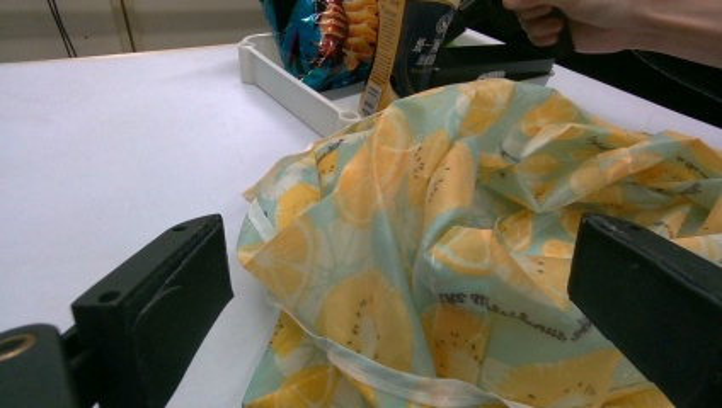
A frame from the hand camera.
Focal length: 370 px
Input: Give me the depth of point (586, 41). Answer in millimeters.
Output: roughly 347mm
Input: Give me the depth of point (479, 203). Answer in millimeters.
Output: roughly 254mm
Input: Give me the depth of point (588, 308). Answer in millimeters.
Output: roughly 85mm
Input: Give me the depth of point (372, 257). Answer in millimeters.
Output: roughly 137mm
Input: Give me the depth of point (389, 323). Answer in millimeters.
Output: roughly 126mm
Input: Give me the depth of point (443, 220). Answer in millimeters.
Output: roughly 113mm
